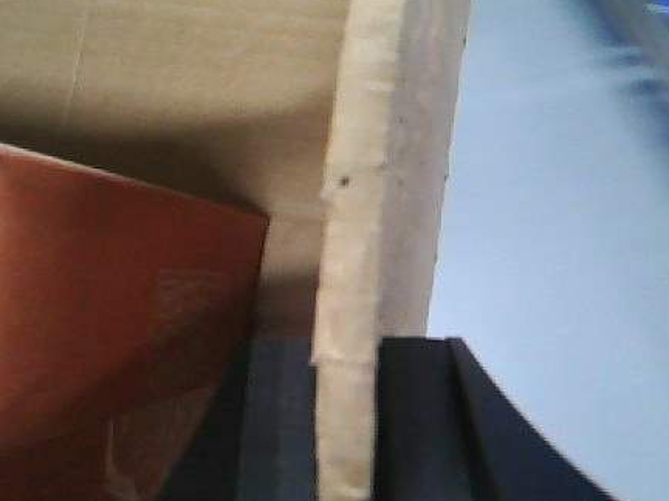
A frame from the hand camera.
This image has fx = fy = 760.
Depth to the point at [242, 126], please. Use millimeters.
Around 284 millimeters
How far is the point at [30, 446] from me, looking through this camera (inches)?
Around 6.1 inches
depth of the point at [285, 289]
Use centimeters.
Around 27.2 centimeters
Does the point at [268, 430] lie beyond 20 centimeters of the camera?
No
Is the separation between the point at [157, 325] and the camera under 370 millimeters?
Yes
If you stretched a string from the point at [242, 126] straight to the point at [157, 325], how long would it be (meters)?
Around 0.113 meters
